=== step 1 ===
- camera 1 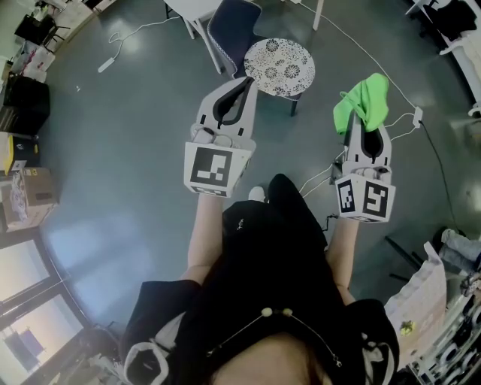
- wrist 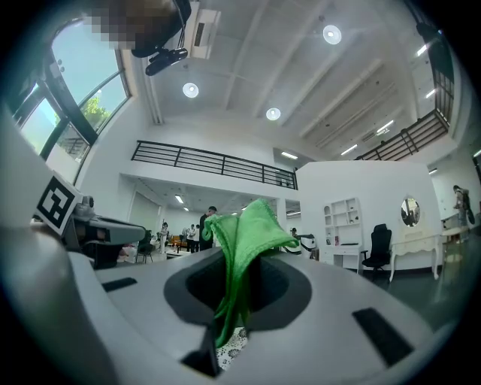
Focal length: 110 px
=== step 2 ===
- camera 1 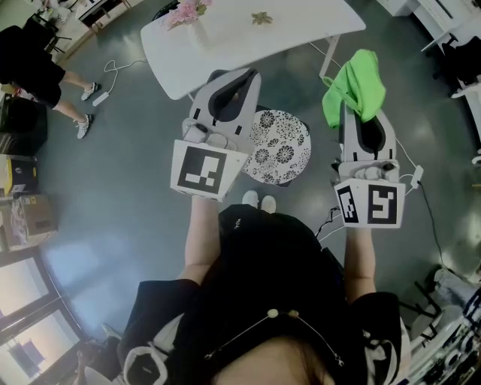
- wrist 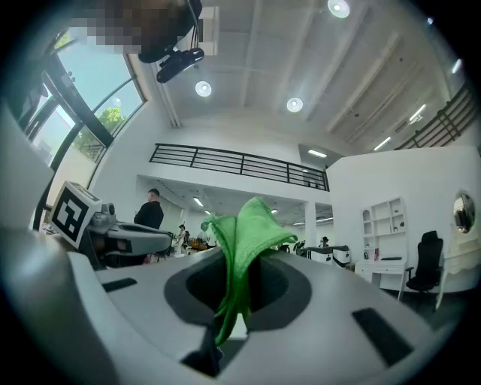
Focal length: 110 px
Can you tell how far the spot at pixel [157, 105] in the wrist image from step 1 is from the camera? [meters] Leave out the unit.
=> 2.61
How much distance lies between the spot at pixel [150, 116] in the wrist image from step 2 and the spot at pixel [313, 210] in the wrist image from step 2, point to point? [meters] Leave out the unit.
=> 5.66
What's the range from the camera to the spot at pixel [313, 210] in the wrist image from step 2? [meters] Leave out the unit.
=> 2.87
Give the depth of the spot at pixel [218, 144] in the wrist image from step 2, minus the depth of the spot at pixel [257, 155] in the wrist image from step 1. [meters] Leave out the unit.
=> -0.69
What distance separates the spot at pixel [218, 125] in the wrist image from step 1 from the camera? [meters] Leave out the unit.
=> 4.03
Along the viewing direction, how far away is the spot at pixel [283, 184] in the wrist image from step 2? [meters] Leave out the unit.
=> 3.04
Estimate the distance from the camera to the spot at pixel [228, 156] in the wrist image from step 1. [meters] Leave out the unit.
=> 3.66
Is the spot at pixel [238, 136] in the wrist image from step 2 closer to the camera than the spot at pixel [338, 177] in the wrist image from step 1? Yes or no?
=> No.
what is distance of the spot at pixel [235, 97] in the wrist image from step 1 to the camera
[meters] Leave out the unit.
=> 3.74
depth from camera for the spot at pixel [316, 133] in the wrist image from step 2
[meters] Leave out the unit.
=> 4.07
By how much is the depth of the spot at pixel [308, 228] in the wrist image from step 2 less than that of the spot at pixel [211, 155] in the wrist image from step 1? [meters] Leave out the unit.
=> 0.83
